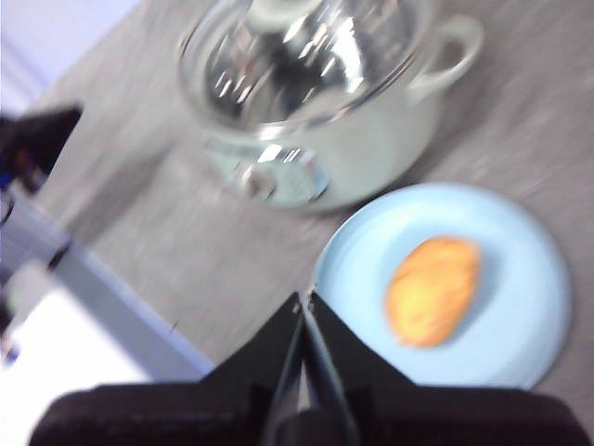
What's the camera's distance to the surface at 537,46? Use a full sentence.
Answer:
The camera sees the surface at 537,46 at a depth of 47.2 centimeters.
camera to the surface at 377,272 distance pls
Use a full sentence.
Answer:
Along the camera's viewing axis, the surface at 377,272 is 39.0 centimeters out.
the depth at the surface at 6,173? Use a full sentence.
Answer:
Measured from the camera, the surface at 6,173 is 40.8 centimeters away.
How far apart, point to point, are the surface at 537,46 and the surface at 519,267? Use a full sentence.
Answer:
The direct distance between the surface at 537,46 and the surface at 519,267 works out to 27.5 centimeters.
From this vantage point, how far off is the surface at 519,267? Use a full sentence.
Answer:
The camera sees the surface at 519,267 at a depth of 35.4 centimeters.
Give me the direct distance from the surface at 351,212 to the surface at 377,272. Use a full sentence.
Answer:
distance from the surface at 351,212 to the surface at 377,272 is roughly 7.6 centimeters
